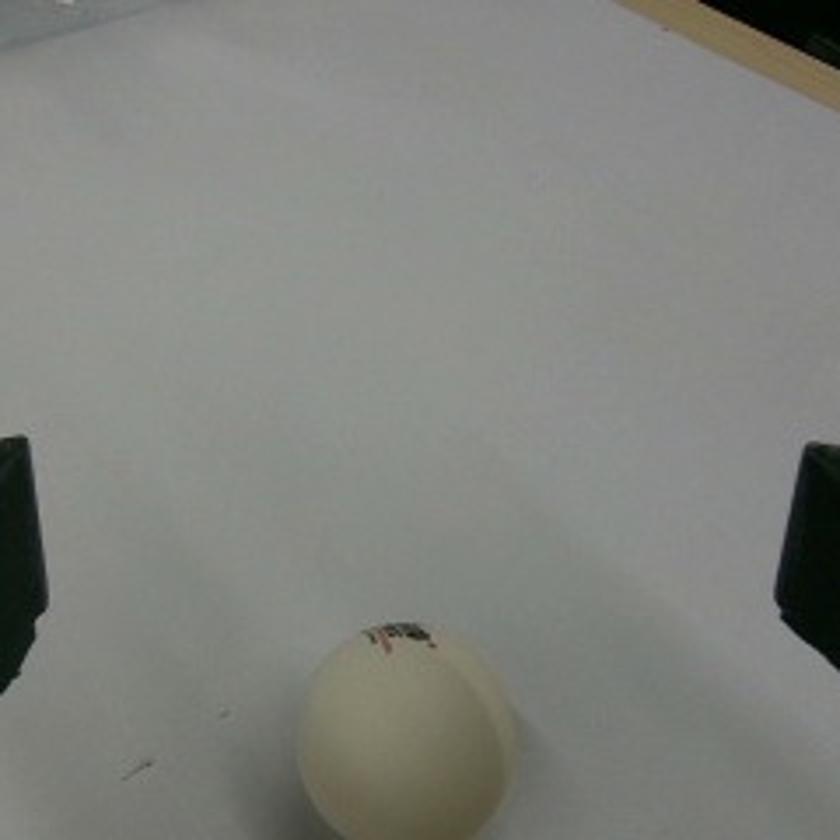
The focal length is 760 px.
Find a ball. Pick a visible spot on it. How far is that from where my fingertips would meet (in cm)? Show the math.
Where the fingertips would meet: at (405, 463), depth ≈ 11.2 cm
Ball: at (411, 736), depth ≈ 12.2 cm
Ahead = object depth - fingertip depth = 12.2 - 11.2 = 1.0 cm
Right of the fingertips ≈ 0.2 cm
Down from the fingertips ≈ 4.4 cm
Total distance = √(ahead² + right² + down²) = √(1.0² + 0.2² + 4.4²) = 4.5 cm
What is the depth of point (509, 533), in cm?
18.7
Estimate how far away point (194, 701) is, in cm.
15.6
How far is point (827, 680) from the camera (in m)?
0.172
